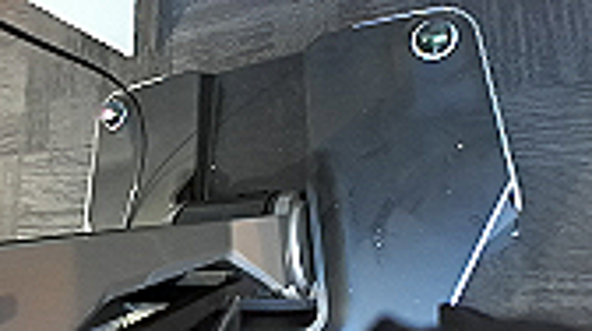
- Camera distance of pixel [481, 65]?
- Approximately 37.5 centimetres.
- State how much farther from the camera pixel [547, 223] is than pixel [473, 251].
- Approximately 23.7 centimetres.
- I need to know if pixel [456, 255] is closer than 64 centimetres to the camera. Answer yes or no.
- Yes.
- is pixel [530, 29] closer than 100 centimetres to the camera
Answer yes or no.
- Yes.
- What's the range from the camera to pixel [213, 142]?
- Approximately 51.5 centimetres.
